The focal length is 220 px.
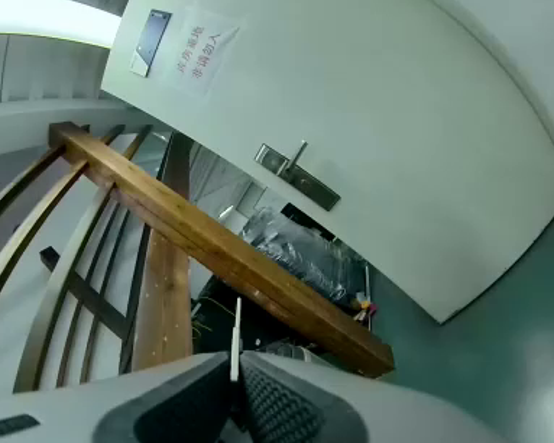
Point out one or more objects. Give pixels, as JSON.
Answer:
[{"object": "key", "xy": [236, 333]}]

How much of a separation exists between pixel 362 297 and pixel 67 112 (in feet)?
7.625

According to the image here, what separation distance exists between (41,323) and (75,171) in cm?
76.5

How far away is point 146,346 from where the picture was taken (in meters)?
0.530

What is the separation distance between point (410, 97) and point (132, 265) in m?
2.600

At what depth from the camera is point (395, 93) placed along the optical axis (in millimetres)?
648

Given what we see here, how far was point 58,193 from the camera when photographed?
0.625 metres

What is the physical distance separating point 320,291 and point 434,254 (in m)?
0.813

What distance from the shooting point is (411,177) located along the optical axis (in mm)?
735

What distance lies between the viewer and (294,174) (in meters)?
0.809

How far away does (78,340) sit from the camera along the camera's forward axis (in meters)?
1.169

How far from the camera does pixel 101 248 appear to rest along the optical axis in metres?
1.922

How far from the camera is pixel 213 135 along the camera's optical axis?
2.661 ft

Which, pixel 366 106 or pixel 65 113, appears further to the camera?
pixel 65 113

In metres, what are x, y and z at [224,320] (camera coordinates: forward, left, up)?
(1.249, 0.313, -0.620)

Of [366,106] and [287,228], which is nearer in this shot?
[366,106]

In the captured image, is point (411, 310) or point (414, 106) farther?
point (411, 310)

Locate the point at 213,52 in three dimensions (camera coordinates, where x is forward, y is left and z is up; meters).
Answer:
(0.687, 0.203, 0.624)
